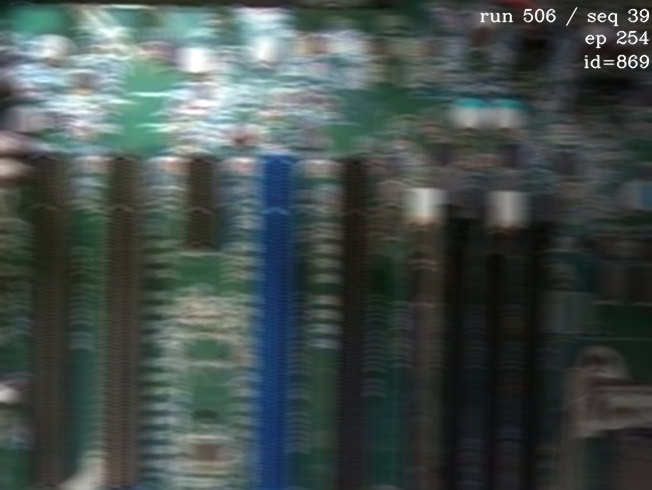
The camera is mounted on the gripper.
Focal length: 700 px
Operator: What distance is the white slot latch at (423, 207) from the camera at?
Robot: The depth is 173 mm.
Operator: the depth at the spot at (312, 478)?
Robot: The camera is 187 mm from the spot at (312, 478).
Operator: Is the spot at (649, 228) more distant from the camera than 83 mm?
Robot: yep
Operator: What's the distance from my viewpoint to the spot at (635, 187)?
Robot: Roughly 180 mm from the viewpoint.
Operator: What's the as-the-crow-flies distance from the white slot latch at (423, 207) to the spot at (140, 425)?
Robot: Approximately 97 mm.
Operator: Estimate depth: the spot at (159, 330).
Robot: Roughly 193 mm.
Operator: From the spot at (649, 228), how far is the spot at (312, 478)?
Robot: It comes to 115 mm.
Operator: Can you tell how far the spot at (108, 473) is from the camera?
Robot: Estimated at 182 mm.
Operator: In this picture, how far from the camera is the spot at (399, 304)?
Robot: Somewhere near 189 mm.
